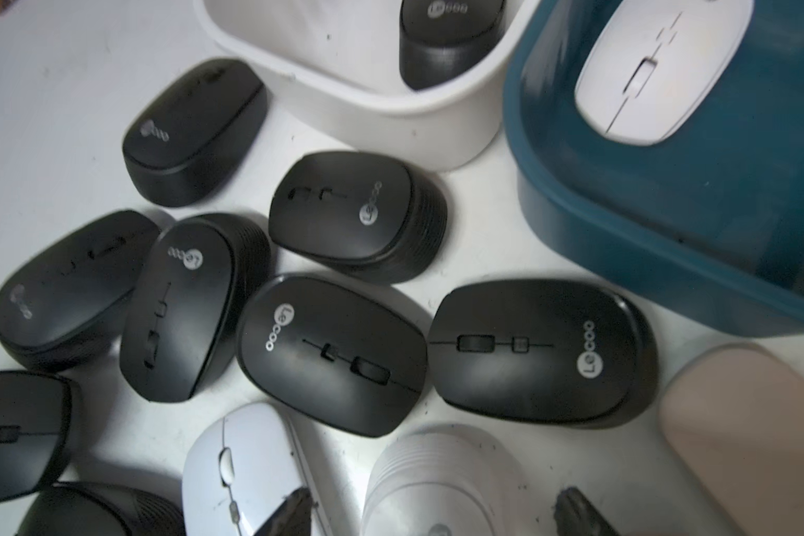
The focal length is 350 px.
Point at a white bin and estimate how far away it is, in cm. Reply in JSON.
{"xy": [321, 45], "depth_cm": 23.1}
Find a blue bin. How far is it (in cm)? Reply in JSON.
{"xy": [767, 224], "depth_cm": 16.3}
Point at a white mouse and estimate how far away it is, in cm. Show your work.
Pixel: (666, 45)
Opposite edges: (607, 23), (712, 87)
Size in the image = sqrt((712 - 607)^2 + (87 - 23)^2) = 123 px
Actual size: about 5.7 cm
Distance = focal length * actual size / size in the image = 350 * 5.7 / 123 = 16.2 cm
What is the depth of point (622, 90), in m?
0.17
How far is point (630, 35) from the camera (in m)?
0.17
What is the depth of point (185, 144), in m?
0.20
